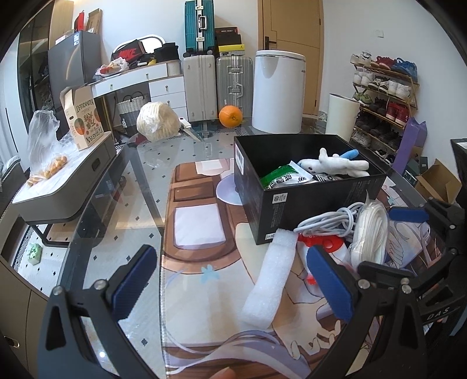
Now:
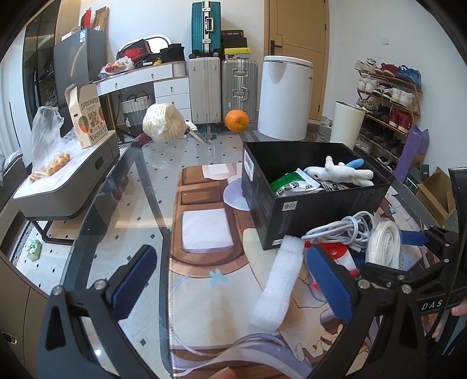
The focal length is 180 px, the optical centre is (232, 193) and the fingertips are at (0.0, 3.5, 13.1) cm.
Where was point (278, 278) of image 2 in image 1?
[269, 273]
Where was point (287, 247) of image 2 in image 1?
[280, 241]
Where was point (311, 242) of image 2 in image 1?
[304, 236]
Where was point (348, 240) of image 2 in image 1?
[343, 232]
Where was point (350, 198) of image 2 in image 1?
[345, 189]
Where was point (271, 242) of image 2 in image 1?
[264, 236]
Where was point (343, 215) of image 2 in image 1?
[338, 206]
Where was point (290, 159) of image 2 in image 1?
[282, 152]
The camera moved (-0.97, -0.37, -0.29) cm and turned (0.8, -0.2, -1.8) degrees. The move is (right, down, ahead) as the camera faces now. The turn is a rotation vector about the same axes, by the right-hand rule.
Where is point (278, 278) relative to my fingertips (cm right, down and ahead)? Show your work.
Same point in image 1: (269, 273)
Lens distortion: too large to triangulate
Depth: about 12.9 cm
Right of the camera: about 3.7 cm
Down from the camera: about 6.8 cm
From the fingertips = (right, down, depth) - fingertips = (3.7, 6.8, 12.9) - (0.0, 3.5, 13.1) = (3.7, 3.3, -0.2) cm
Would closing now pinch that exact spot? no
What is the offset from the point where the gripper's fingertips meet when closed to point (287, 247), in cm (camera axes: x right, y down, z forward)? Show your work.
Same point in image 1: (280, 241)
Lens distortion: small
With the camera's turn undone = (280, 241) rotated by (-0.8, 0.2, 1.8) degrees = (279, 245)
Shift in x = 279 - 287 = -8 px, too small to triangulate
Depth: about 15.5 cm
Right of the camera: about 5.1 cm
Down from the camera: about 5.0 cm
From the fingertips = (right, down, depth) - fingertips = (5.1, 5.0, 15.5) - (0.0, 3.5, 13.1) = (5.1, 1.5, 2.4) cm
Would closing now pinch that exact spot? no
